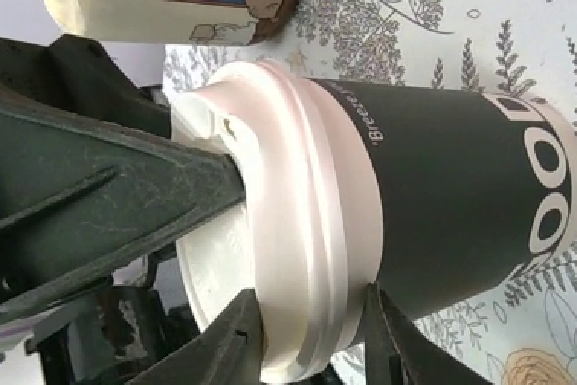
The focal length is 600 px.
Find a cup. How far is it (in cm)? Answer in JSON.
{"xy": [428, 193], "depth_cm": 15.0}
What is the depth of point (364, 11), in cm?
28.6
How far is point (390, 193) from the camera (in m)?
0.143
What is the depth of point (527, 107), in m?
0.196
